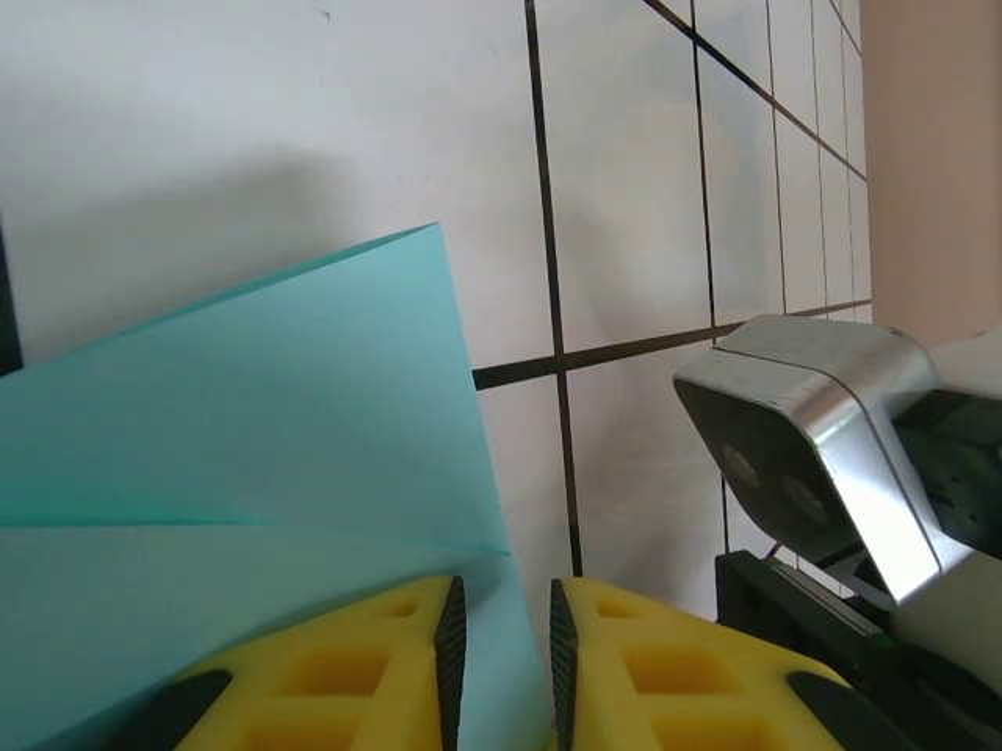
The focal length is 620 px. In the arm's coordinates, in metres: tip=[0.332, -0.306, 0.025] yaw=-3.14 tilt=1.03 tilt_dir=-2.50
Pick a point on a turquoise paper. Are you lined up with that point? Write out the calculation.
Turquoise paper: pixel (235, 454)
Going straight down, the gripper lands at: (469, 596)
Error right in the image ≈ -0.040 m
Error up in the image ≈ 0.023 m
Image right, in the arm's axes = (cos(yaw), sin(yaw)) = (cos(-3.14), sin(-3.14)) = (-1.000, -0.002)
Image up, in the arm's axes = (-sin(yaw), cos(yaw)) = (0.002, -1.000)
Move = error right * image right + error up * image up = -0.040 * (-1.000, -0.002) + 0.023 * (0.002, -1.000) = (0.040, -0.023) m
New position = tip + move = (0.332, -0.306) + (0.040, -0.023) = (0.372, -0.329) m
Distance to move = sqrt(0.040^2 + (-0.023)^2) = 0.046 m
Lined up (within 0.02 m)? 0.046 >= 0.02, so no
